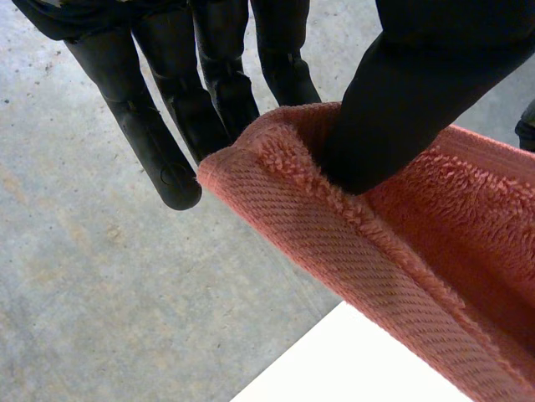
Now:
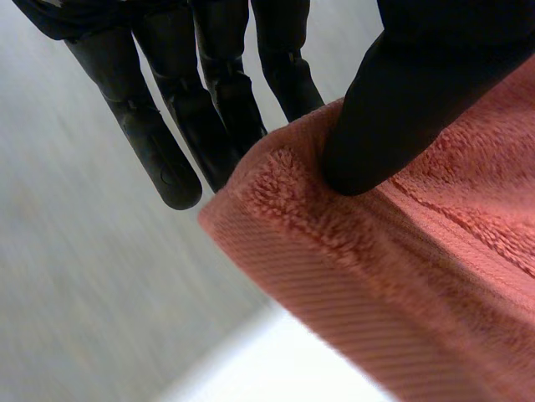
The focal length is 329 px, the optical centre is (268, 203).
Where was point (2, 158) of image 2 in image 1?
[95, 196]
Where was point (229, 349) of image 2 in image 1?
[280, 353]
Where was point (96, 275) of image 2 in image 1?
[169, 290]
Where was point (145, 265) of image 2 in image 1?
[207, 280]
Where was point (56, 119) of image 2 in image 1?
[133, 161]
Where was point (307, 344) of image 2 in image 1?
[349, 349]
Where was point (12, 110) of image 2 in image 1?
[101, 157]
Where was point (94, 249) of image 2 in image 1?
[167, 268]
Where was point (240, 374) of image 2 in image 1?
[291, 375]
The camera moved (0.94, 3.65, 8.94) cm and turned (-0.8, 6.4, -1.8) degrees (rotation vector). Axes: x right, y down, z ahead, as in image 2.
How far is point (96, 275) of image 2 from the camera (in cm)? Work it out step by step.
Match in image 1: (169, 290)
Lens distortion: small
Without the rotation = (169, 290) rotated by (0.8, -6.4, 1.8) degrees = (125, 285)
Shift in x = 125 - 96 = 29 px
Pixels from centre = 125 - 268 = -143 px
Depth = (focal length * move right - pixels from centre * move ahead) / shift = (329 * 0.94 - (-143) * 8.94) / 29 = (309.26 - (-1278.42)) / 29 = 1587.68 / 29 = 54.7 cm
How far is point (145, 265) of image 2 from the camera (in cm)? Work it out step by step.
Match in image 1: (207, 280)
Lens distortion: small
Without the rotation = (207, 280) rotated by (0.8, -6.4, 1.8) degrees = (166, 275)
Shift in x = 166 - 145 = 21 px
Pixels from centre = 166 - 268 = -102 px
Depth = (focal length * move right - pixels from centre * move ahead) / shift = (329 * 0.94 - (-102) * 8.94) / 21 = (309.26 - (-911.88)) / 21 = 1221.14 / 21 = 58.1 cm
